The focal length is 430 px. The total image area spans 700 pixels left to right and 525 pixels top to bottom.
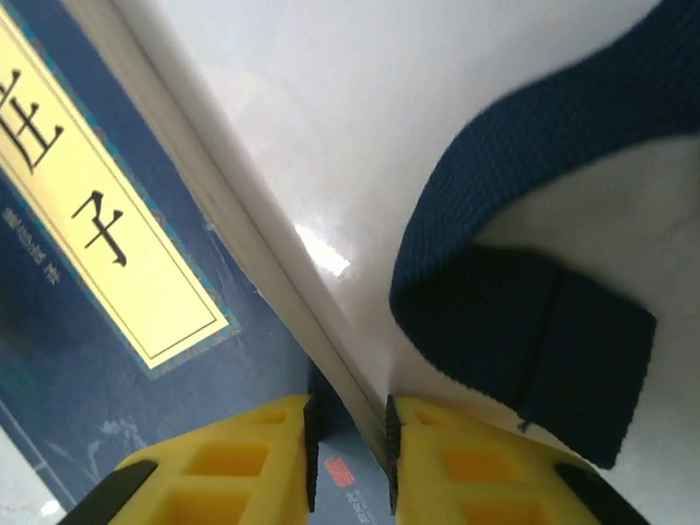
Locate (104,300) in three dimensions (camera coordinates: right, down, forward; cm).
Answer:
(-6.1, 0.9, 10.7)

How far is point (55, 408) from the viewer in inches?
5.35

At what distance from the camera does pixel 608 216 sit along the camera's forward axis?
0.065 metres

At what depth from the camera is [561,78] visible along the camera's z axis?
0.061 metres

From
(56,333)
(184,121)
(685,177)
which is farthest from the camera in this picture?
(56,333)

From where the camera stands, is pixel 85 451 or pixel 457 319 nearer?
pixel 457 319

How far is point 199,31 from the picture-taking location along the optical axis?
81 millimetres

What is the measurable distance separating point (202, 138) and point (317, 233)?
3.1cm

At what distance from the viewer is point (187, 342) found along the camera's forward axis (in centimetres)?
10.1

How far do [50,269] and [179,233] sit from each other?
4.7 centimetres

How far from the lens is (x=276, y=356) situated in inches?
3.65

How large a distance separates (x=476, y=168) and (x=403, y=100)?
18 mm

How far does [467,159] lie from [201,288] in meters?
0.061

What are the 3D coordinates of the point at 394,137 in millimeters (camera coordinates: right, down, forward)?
(8, -21, 73)

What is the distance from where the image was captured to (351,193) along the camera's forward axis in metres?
0.080

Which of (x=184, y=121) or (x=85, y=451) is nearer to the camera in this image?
(x=184, y=121)

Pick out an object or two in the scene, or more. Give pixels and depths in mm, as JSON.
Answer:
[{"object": "yellow title label", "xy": [98, 241], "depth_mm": 100}]

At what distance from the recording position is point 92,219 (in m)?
0.099
